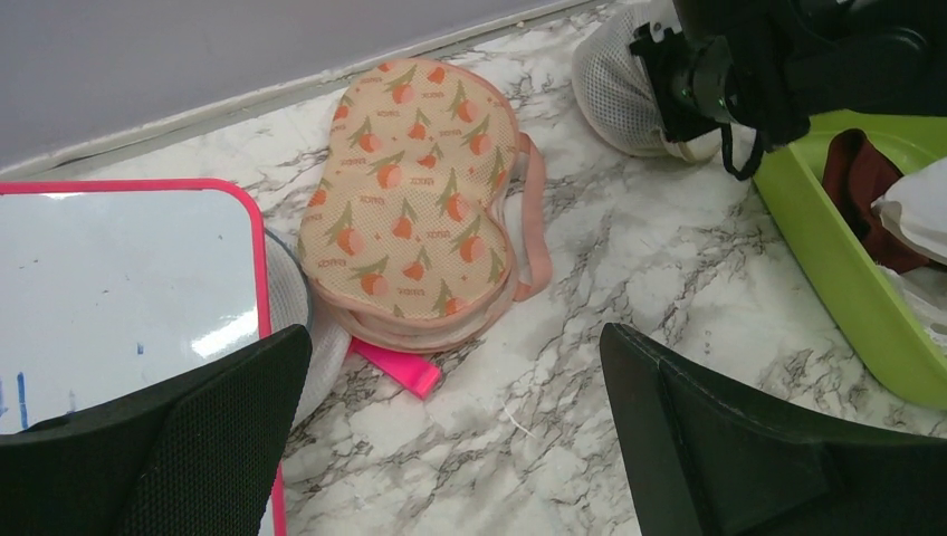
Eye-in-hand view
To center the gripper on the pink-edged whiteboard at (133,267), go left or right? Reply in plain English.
With the gripper as reference, the pink-edged whiteboard at (133,267) sits to the left.
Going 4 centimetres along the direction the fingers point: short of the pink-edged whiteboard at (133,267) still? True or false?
True.
